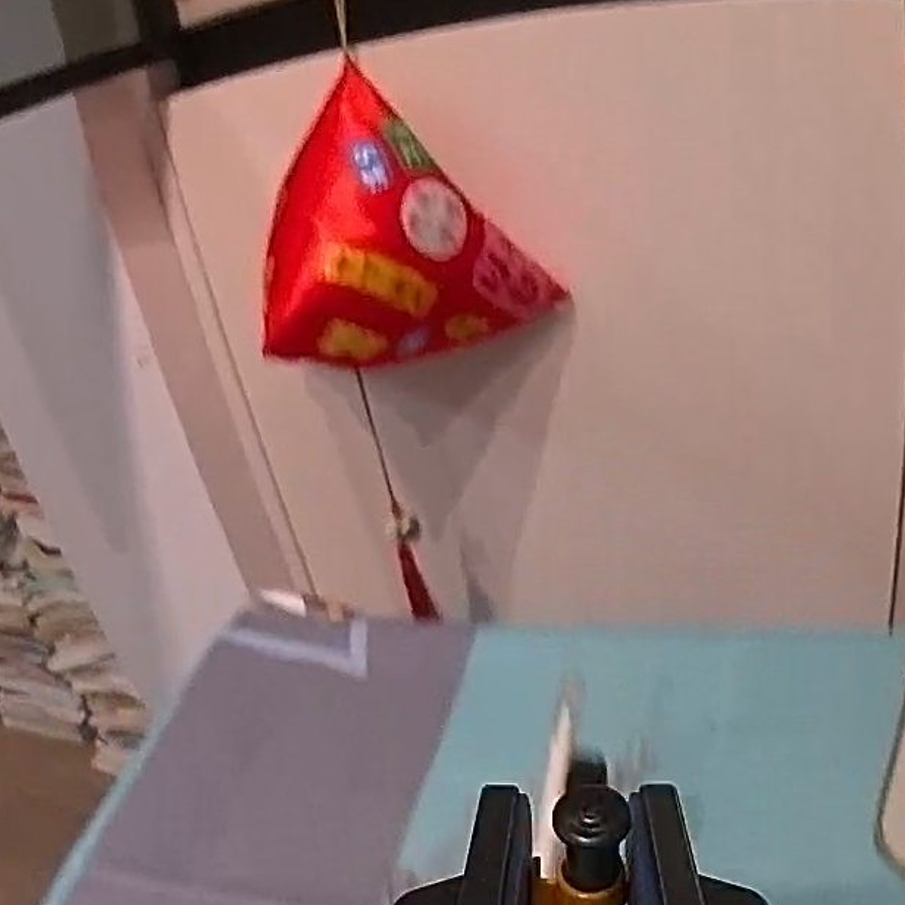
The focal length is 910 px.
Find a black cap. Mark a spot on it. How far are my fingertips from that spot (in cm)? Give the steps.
Where the fingertips would meet: at (583, 826), depth ~ 12.9 cm
Black cap: at (594, 817), depth ~ 11.3 cm
Forward = object depth - fingertip depth = 11.3 - 12.9 = -1.6 cm
Right of the fingertips ~ 0.1 cm
Down from the fingertips ~ -0.6 cm
Distance = sqrt(forward**2 + right**2 + down**2) = sqrt((-1.6)**2 + 0.1**2 + (-0.6)**2) = 1.7 cm
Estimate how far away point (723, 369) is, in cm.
60.2
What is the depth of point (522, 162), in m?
0.54
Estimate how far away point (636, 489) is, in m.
0.68
